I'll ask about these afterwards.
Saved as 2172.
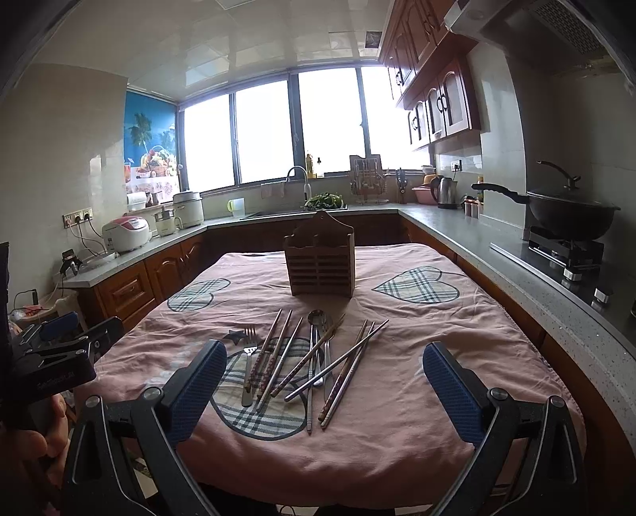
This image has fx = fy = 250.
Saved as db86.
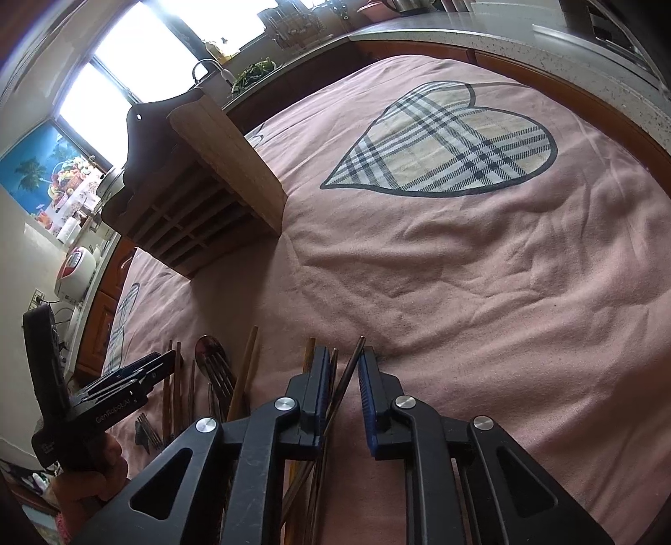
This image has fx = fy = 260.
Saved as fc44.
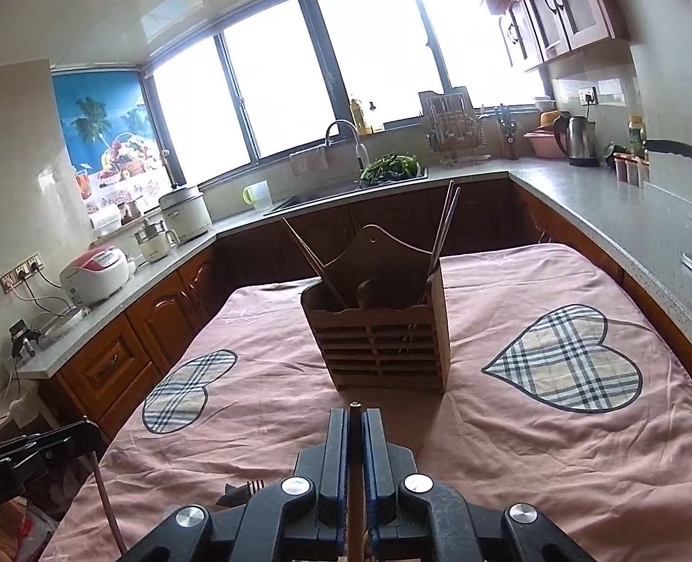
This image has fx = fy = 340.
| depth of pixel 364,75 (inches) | 74.5 |
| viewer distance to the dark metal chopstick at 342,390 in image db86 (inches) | 4.6 |
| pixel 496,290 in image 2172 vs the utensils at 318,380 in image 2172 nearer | utensils at 318,380 in image 2172 |
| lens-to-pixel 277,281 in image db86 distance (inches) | 7.2 |
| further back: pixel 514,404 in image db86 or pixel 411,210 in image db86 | pixel 411,210 in image db86 |
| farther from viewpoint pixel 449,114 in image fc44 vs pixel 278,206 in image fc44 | pixel 278,206 in image fc44 |
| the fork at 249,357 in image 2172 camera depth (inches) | 14.2 |
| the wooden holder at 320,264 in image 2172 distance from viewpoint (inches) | 20.9 |
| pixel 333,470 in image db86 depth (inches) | 4.0 |
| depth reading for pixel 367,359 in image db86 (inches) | 4.2 |
